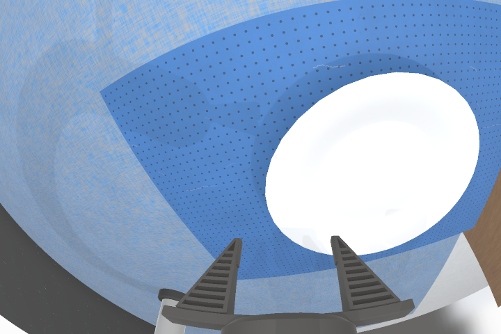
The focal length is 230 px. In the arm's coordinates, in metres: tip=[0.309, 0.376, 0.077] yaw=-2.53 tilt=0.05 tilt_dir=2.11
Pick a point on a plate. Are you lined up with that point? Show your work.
Plate: at (373, 163)
Spot straight below the gripper: (284, 171)
Error right in the picture ≈ 0.083 m
Error up in the picture ≈ -0.004 m
Picture right, in the arm's axes = (cos(yaw), sin(yaw)) = (cos(-2.53), sin(-2.53)) = (-0.819, -0.574)
Picture up, in the arm's axes = (-sin(yaw), cos(yaw)) = (0.574, -0.819)
Move = error right × picture right + error up × picture up = 0.083 × (-0.819, -0.574) + (-0.004) × (0.574, -0.819) = (-0.070, -0.044) m
Target = tip + move = (0.309, 0.376) + (-0.070, -0.044) = (0.239, 0.332) m
Distance to move = √((-0.070)² + (-0.044)²) = 0.083 m
Lined up (within 0.02 m)? 0.083 ≥ 0.02, so no
